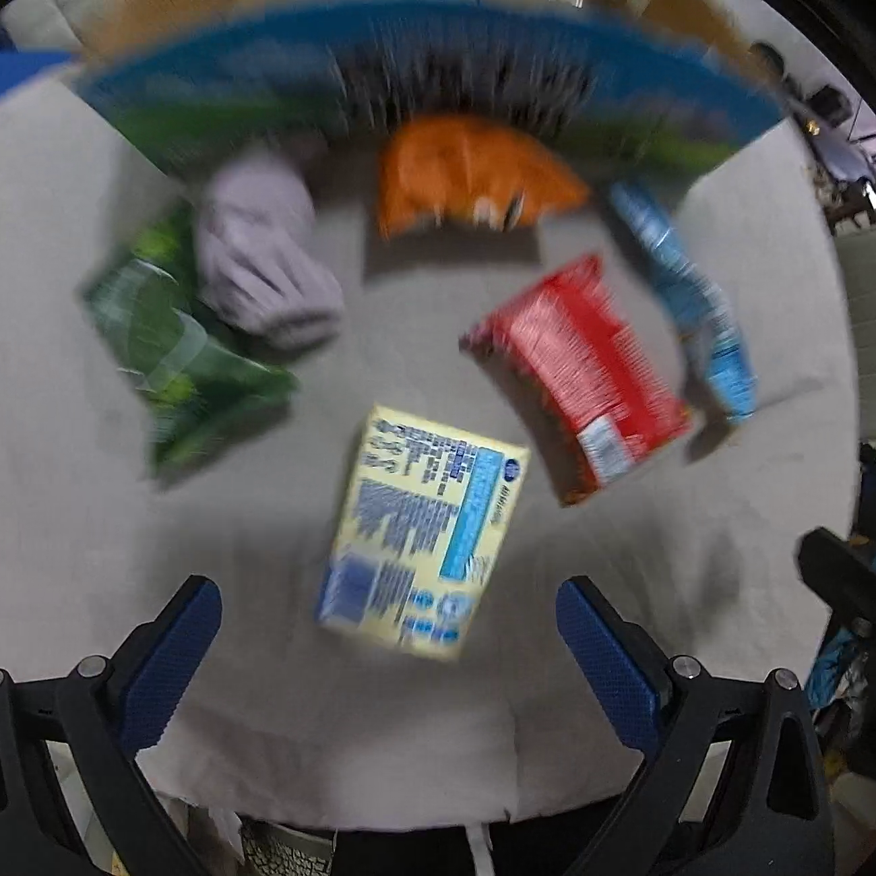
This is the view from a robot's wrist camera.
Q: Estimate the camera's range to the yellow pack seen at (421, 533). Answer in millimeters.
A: 165 mm
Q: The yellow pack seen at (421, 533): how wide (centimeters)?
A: 6.7 cm
